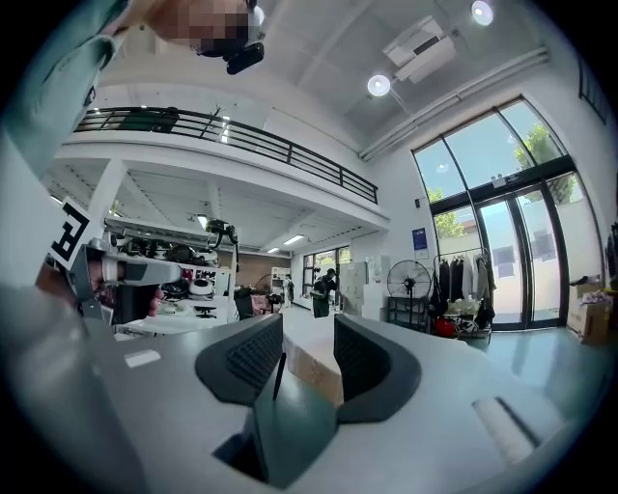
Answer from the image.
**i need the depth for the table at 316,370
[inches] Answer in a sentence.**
Along the camera's viewing axis, the table at 316,370 is 21.6 inches out.

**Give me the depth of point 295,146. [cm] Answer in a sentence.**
Point 295,146 lies at roughly 260.6 centimeters from the camera.

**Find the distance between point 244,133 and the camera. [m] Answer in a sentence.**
Point 244,133 has a depth from the camera of 2.091 meters.

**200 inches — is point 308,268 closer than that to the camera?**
No

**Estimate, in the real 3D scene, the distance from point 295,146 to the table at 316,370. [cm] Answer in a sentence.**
A string stretched from point 295,146 to the table at 316,370 would measure 331.3 centimeters.

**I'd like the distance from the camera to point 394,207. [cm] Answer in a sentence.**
From where the picture was taken, point 394,207 is about 336.5 centimeters away.

